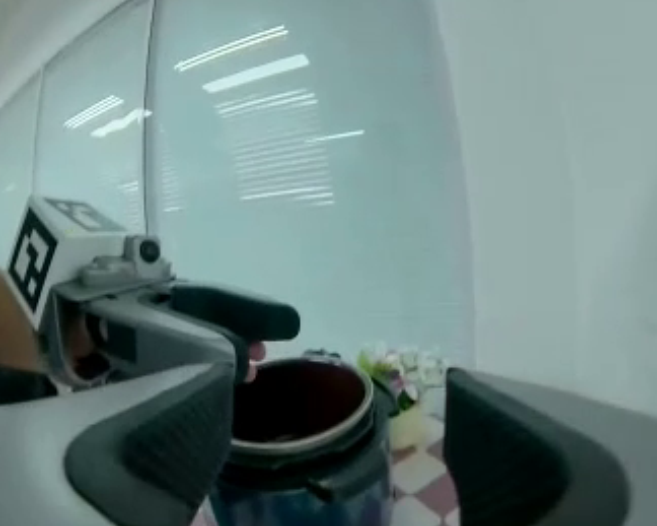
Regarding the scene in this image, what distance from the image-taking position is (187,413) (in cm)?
7.0

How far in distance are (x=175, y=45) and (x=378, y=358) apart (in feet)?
4.12

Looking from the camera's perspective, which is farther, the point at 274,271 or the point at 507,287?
the point at 274,271

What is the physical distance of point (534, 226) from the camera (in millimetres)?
652

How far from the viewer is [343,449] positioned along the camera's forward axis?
28.5cm

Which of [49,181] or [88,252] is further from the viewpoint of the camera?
[49,181]

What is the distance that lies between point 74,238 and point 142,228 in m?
1.04

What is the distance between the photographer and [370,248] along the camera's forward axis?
2.628 feet

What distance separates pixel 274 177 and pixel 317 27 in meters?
0.48

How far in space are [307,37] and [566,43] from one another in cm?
72.7

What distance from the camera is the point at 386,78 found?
721mm

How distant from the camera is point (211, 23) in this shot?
865 mm

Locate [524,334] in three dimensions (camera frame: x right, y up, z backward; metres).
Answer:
(0.489, -0.189, -0.693)

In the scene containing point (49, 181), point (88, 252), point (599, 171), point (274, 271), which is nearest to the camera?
point (88, 252)

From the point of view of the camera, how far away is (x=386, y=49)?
707 millimetres

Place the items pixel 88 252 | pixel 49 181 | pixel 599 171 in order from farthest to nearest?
pixel 49 181 > pixel 599 171 > pixel 88 252

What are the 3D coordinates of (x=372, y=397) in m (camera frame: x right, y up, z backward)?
(0.050, -0.158, -0.349)

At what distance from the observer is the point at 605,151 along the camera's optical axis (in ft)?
1.83

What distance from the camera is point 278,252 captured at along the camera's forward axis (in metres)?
0.89

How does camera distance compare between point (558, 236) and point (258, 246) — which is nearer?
point (558, 236)

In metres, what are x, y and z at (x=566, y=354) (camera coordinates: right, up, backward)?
(0.604, -0.249, -0.662)

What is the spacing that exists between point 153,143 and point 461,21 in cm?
109.8

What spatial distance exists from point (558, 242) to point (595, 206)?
129 millimetres
